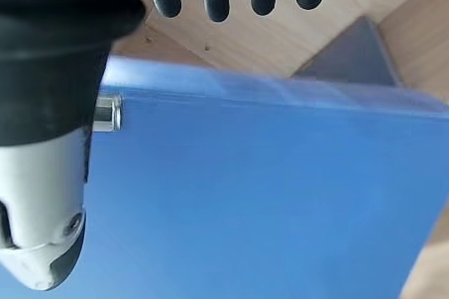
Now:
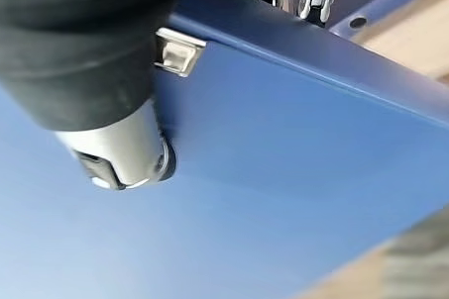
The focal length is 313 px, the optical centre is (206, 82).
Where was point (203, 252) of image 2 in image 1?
out of view
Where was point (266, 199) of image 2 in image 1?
out of view
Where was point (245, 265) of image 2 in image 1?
out of view
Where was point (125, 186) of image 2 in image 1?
on the gripper
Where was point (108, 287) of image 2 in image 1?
out of view
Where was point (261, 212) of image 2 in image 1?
out of view
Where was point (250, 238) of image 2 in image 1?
out of view
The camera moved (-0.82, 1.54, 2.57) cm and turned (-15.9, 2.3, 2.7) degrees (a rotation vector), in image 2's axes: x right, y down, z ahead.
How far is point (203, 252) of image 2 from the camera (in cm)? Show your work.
Same point in image 1: out of view, so can't triangulate
Estimated depth ≈ 17.5 cm
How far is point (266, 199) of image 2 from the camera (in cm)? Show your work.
Same point in image 1: out of view, so can't triangulate
Estimated depth ≈ 15.0 cm
